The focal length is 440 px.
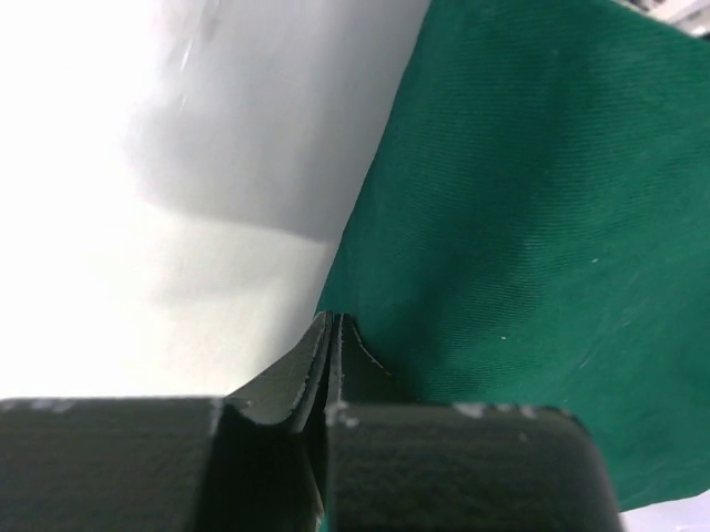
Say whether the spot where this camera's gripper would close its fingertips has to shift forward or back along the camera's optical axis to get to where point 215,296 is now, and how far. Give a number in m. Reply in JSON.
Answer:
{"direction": "forward", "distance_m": 0.022}

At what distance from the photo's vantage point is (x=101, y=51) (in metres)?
0.103

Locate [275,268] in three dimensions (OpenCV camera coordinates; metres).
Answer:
(-0.030, -0.001, 0.170)

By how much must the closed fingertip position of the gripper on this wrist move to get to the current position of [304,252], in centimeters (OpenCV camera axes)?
(-1.3, -2.4, 1.8)

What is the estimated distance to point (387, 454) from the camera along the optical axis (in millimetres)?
31

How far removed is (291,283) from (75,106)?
9.4 centimetres

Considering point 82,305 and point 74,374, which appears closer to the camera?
point 82,305

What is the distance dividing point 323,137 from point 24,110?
0.077 meters

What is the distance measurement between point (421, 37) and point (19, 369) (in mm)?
190

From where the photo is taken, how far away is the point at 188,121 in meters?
0.120

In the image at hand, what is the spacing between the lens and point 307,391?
0.081 metres

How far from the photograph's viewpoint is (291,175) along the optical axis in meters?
0.141

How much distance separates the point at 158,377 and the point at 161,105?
0.129 m

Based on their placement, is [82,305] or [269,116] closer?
[269,116]

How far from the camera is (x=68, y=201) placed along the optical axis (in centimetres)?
12.8

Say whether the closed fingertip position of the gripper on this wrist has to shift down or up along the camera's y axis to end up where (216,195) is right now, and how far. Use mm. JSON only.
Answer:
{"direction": "up", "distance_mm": 41}

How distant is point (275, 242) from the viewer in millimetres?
160

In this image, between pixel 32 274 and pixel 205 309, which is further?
pixel 205 309

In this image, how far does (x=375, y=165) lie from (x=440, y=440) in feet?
0.397

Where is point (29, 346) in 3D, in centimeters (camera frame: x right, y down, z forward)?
(-12.3, 2.9, 16.4)

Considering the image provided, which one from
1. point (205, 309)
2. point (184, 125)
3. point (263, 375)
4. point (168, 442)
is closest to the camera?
point (168, 442)

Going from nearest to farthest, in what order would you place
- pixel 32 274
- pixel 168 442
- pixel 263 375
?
pixel 168 442 → pixel 263 375 → pixel 32 274

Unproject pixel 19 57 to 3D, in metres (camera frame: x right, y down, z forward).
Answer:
(-0.077, -0.049, 0.099)

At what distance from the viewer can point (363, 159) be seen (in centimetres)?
14.5

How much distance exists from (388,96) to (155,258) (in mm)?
95

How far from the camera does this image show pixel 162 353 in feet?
0.611

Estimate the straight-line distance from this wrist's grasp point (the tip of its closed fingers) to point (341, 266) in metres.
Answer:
0.026
